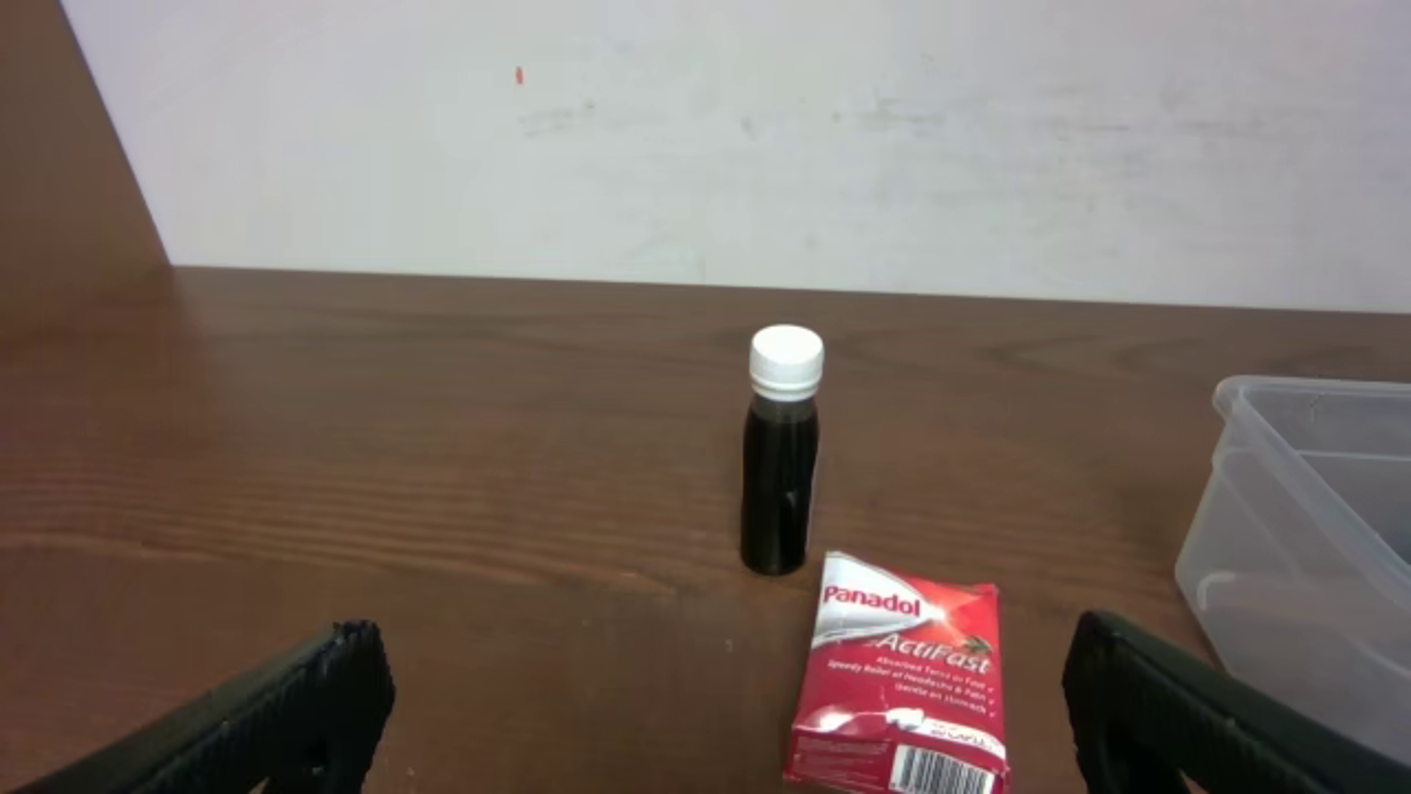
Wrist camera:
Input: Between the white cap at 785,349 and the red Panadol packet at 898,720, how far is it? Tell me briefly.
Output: 0.140 m
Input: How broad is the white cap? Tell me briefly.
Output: Approximately 0.028 m.
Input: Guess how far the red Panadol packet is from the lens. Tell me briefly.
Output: It's roughly 0.232 m from the lens.
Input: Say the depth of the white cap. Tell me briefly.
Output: 0.287 m.
